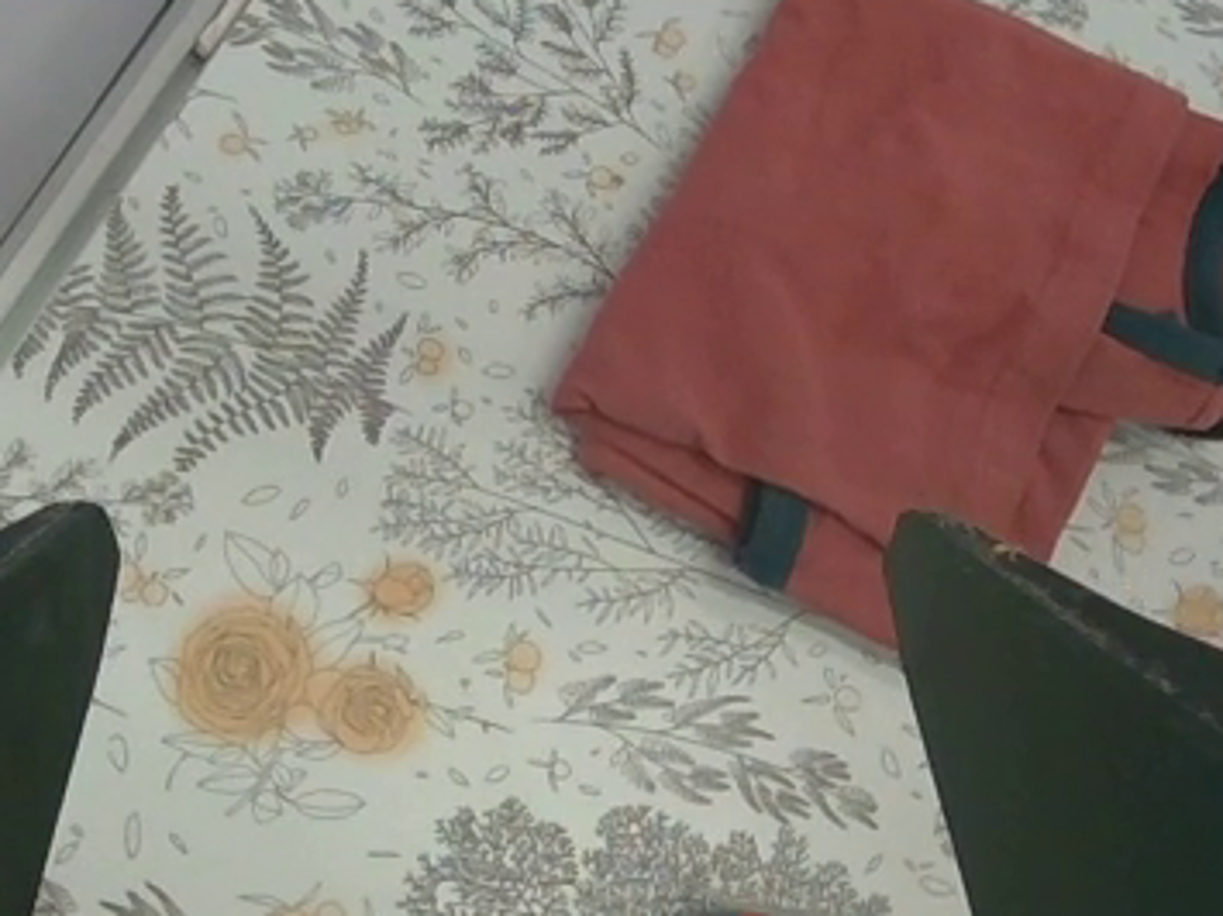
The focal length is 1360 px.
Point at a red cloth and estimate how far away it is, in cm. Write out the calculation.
Pixel: (876, 273)
Edges: (687, 172), (1113, 418)
Apparent size = sqrt((1113 - 687)^2 + (418 - 172)^2) = 492 px
True size: about 16.7 cm
Distance = focal length * true size / apparent size = 1360 * 16.7 / 492 = 46.2 cm
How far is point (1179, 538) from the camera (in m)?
0.47
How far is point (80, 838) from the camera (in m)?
0.40
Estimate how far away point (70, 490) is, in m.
0.44
